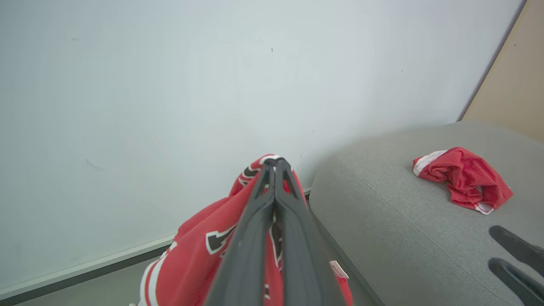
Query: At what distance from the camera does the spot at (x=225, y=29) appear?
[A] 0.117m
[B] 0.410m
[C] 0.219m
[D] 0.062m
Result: [B] 0.410m
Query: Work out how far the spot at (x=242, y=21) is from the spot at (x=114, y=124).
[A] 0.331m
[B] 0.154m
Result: [A] 0.331m
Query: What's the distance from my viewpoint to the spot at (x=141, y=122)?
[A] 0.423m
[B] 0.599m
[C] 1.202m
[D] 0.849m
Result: [A] 0.423m
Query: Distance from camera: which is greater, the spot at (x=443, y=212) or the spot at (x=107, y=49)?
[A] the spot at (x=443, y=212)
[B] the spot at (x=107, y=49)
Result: [A] the spot at (x=443, y=212)
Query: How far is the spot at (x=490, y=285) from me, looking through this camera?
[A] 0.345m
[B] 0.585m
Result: [A] 0.345m
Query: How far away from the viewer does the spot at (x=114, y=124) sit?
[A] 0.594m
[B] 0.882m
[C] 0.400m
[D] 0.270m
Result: [C] 0.400m
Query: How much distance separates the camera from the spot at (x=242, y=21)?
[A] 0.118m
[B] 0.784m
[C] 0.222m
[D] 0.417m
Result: [D] 0.417m
